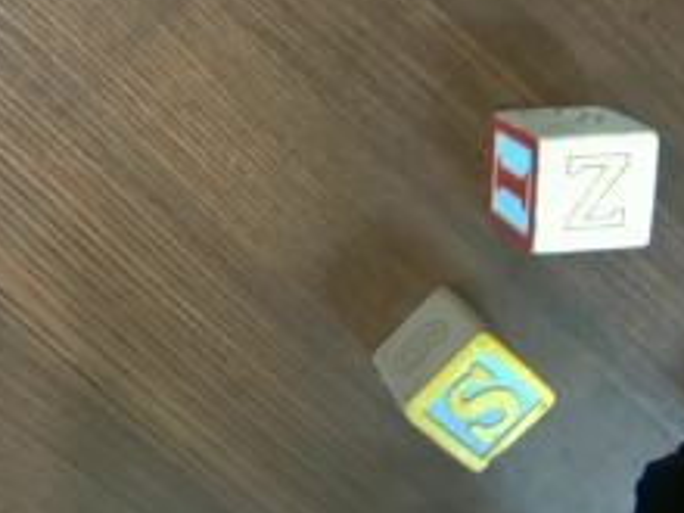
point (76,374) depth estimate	27.4 cm
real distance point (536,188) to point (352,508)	11.4 cm
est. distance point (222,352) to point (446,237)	6.9 cm
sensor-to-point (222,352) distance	28.2 cm
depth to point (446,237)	28.6 cm
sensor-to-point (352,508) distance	30.9 cm
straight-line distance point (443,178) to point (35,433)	13.2 cm
